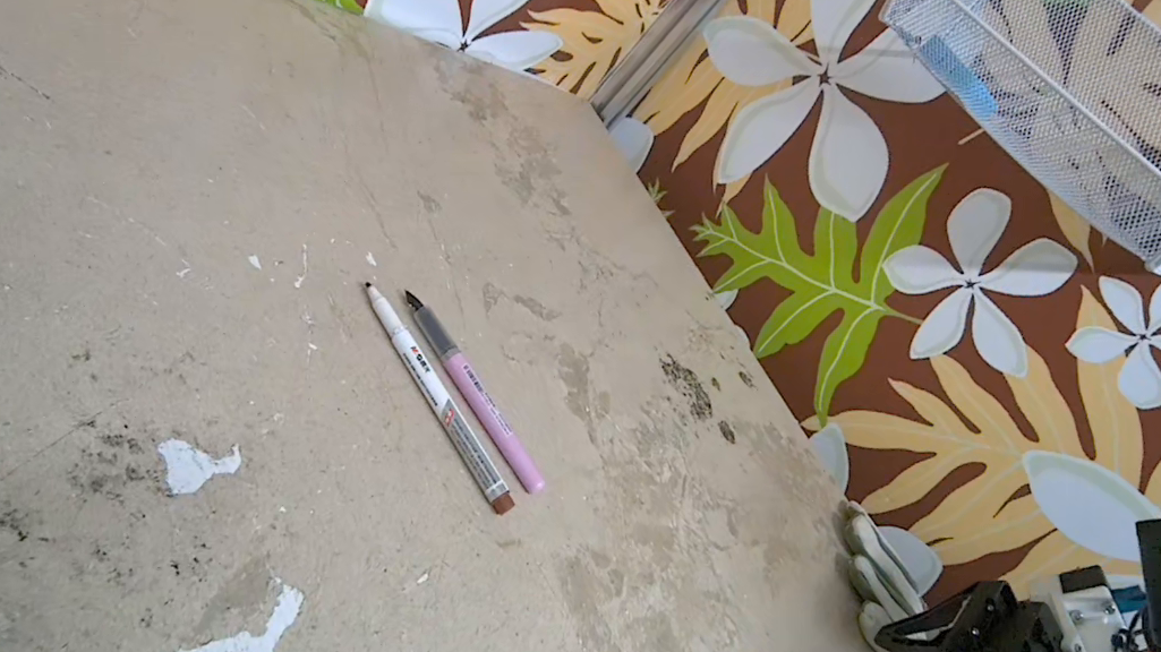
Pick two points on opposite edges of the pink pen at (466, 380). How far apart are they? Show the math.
Real size ~ 12.1 cm
Opposite edges: (408, 292), (539, 490)
Apparent size = sqrt((539 - 408)**2 + (490 - 292)**2) = 237 px
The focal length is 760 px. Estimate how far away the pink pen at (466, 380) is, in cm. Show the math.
Distance = focal length * real size / apparent size = 760 * 12.1 / 237 = 38.8 cm
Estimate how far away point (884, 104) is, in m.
0.71
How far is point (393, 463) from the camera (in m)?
0.34
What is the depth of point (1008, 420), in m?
0.65
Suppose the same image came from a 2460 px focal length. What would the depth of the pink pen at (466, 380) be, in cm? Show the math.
Distance = focal length * real size / apparent size = 2460 * 12.1 / 237 = 125.6 cm
